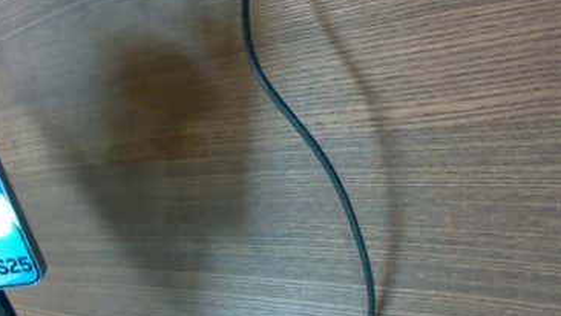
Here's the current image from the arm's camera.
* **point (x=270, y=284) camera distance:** 12 inches
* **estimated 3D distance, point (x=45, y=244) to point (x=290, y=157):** 9 inches
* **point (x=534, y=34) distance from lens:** 9 inches
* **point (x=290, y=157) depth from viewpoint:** 11 inches
